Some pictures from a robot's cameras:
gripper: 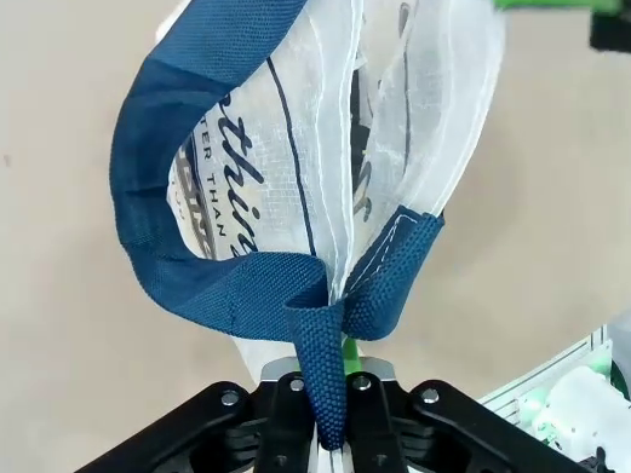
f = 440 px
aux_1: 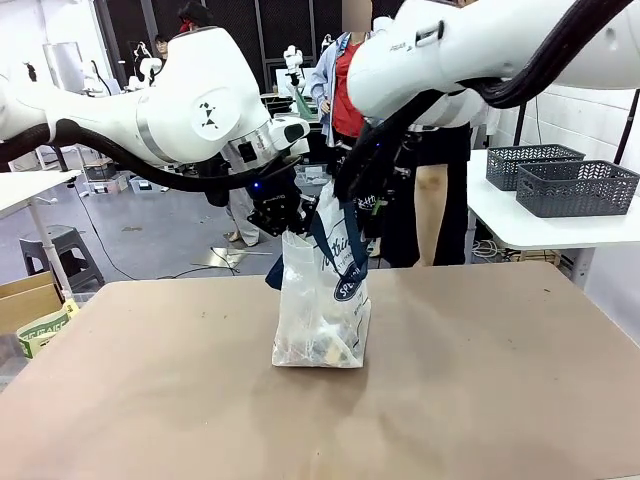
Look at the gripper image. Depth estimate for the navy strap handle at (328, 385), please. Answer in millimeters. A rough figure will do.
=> 107
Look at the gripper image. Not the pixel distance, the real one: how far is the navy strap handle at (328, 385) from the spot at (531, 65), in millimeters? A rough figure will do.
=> 462
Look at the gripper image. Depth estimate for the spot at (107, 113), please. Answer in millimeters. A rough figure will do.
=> 335
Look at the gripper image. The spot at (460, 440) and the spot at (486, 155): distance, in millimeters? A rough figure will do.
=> 388
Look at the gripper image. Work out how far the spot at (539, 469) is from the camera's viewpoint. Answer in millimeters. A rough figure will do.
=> 76
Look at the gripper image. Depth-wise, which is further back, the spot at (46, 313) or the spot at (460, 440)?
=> spot at (46, 313)
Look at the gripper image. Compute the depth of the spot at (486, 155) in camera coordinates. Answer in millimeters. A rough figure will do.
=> 427
